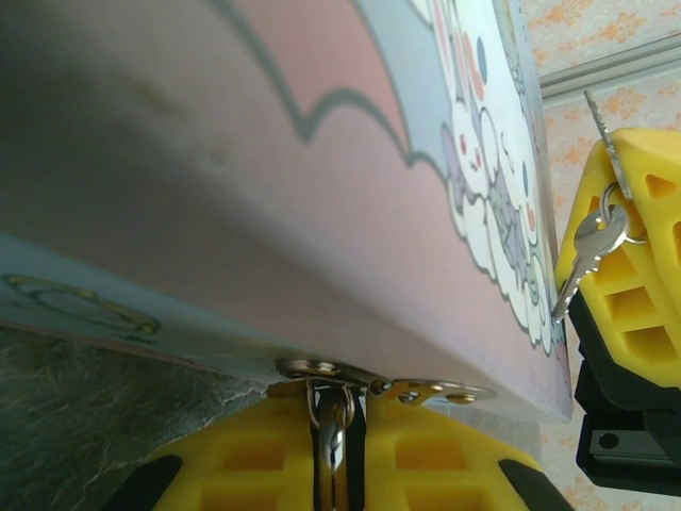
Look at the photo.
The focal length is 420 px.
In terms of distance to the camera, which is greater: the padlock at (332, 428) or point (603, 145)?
point (603, 145)
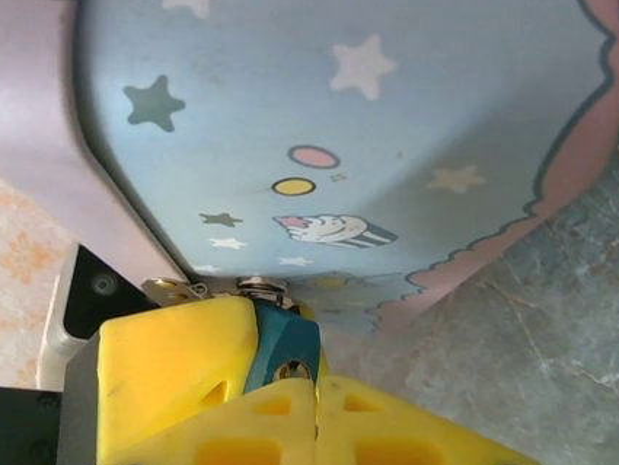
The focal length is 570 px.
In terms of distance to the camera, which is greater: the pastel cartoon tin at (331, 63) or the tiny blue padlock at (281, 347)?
tiny blue padlock
